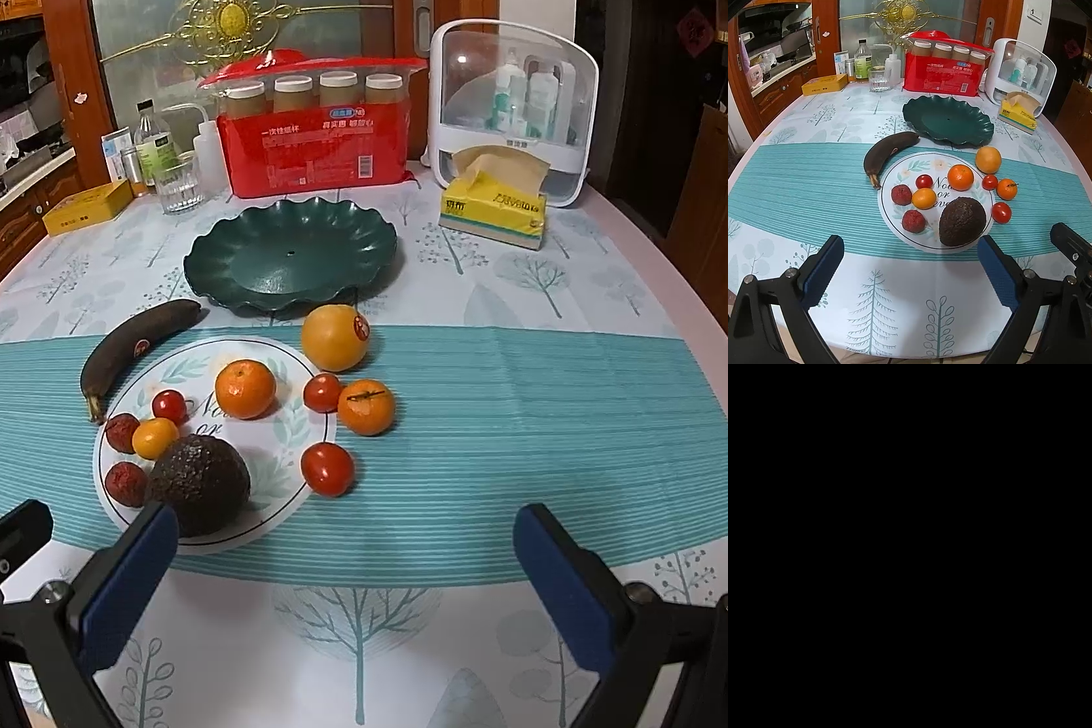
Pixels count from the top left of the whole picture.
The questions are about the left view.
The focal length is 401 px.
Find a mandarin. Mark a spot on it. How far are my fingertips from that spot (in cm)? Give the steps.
Where the fingertips would meet: at (349, 499), depth ≈ 12.9 cm
Mandarin: at (365, 407), depth ≈ 26.5 cm
Forward = object depth − fingertip depth = 26.5 − 12.9 = 13.6 cm
Right of the fingertips ≈ 1.2 cm
Down from the fingertips ≈ -2.4 cm
Distance = √(forward² + right² + down²) = √(13.6² + 1.2² + (-2.4)²) = 13.9 cm
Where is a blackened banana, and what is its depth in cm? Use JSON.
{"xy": [135, 349], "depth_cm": 33.6}
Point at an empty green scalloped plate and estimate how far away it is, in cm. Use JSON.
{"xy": [292, 253], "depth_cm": 44.4}
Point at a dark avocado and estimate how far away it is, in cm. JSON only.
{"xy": [200, 486], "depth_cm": 21.3}
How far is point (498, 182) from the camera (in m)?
0.433
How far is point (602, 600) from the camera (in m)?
0.062
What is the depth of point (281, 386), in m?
0.320
